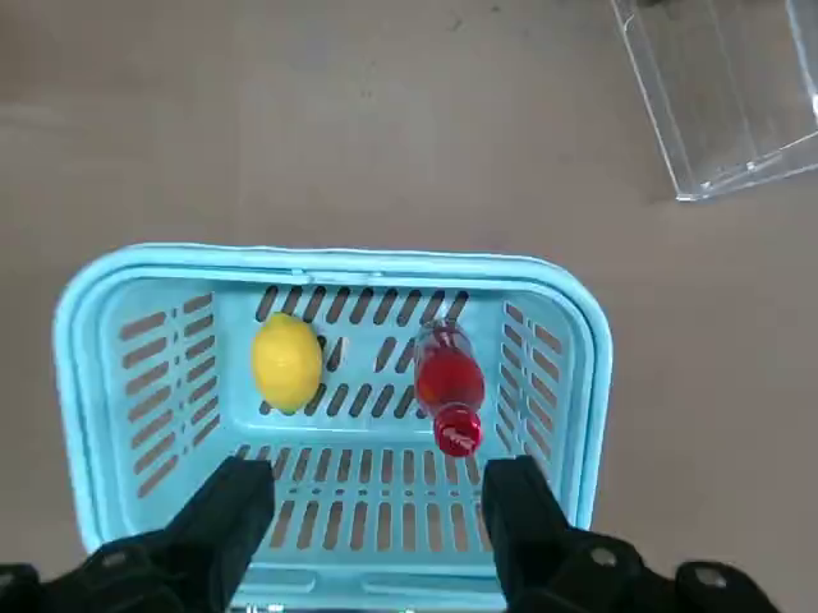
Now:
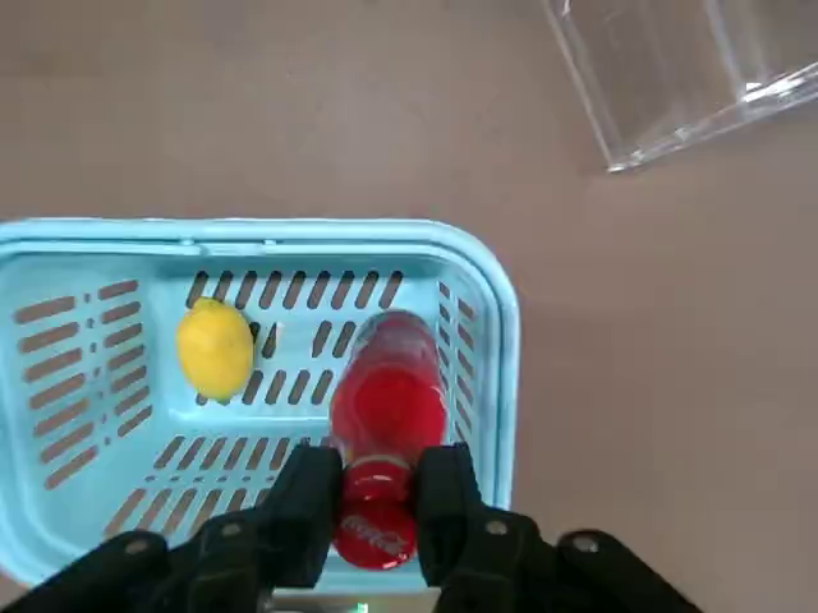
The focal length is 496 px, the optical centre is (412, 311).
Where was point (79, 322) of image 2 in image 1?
[168, 337]
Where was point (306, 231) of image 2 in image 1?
[415, 266]
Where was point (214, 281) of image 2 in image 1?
[283, 295]
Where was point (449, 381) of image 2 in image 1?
[517, 403]
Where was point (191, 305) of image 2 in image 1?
[261, 318]
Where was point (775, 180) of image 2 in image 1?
out of view
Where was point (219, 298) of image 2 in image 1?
[287, 311]
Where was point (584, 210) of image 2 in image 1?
[649, 237]
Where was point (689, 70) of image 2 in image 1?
[762, 104]
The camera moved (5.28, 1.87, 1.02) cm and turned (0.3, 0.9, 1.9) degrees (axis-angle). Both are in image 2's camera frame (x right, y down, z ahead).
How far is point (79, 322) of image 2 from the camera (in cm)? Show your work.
Same point in image 1: (168, 337)
Lens distortion: small
With the camera's turn undone = (168, 337) rotated by (-0.3, -0.9, -1.9) degrees = (159, 348)
Disparity in x = 159 − 79 = 80 px
Pixels from centre = 159 − 412 = -253 px
Depth = (focal length × move right − pixels from centre × move ahead) / disparity = (496 × 5.28 − (-253) × 1.02) / 80 = (2618.88 − (-258.06)) / 80 = 2876.94 / 80 = 36.0 cm
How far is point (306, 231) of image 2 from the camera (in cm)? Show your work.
Same point in image 1: (415, 266)
Lens distortion: small
With the camera's turn undone = (415, 266) rotated by (-0.3, -0.9, -1.9) degrees = (406, 269)
Disparity in x = 406 − 306 = 100 px
Pixels from centre = 406 − 412 = -6 px
Depth = (focal length × move right − pixels from centre × move ahead) / disparity = (496 × 5.28 − (-6) × 1.02) / 100 = (2618.88 − (-6.12)) / 100 = 2625 / 100 = 26.2 cm
